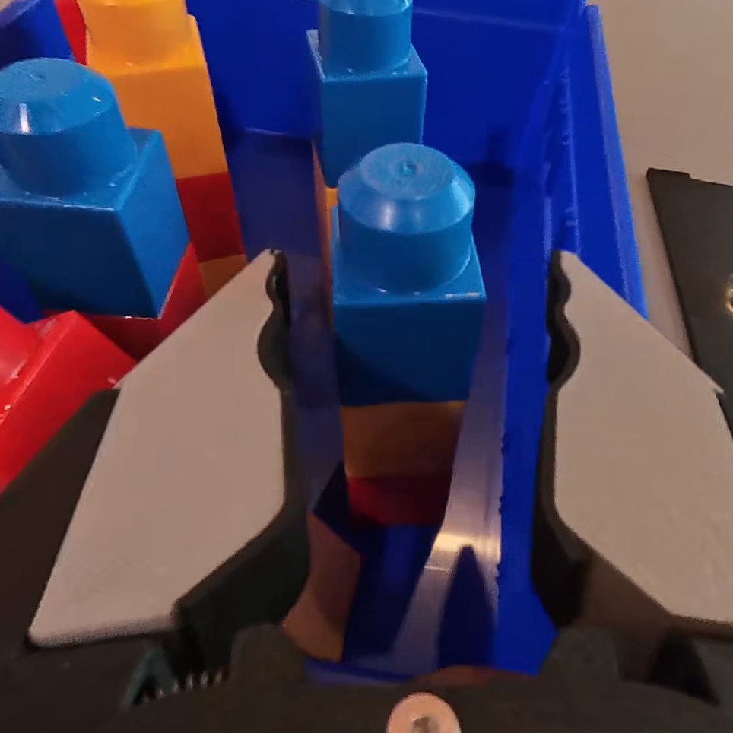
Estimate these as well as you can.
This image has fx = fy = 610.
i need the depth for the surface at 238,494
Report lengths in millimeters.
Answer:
The camera is 78 millimeters from the surface at 238,494.
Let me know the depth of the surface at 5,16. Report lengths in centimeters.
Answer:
It's roughly 21.4 centimeters from the lens.
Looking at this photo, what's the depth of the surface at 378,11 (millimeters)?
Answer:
Somewhere near 158 millimeters.
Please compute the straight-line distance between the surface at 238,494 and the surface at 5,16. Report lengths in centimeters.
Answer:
About 22.1 centimeters.
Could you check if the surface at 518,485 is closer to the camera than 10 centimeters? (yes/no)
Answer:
no
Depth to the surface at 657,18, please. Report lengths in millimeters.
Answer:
It's about 444 millimeters away.
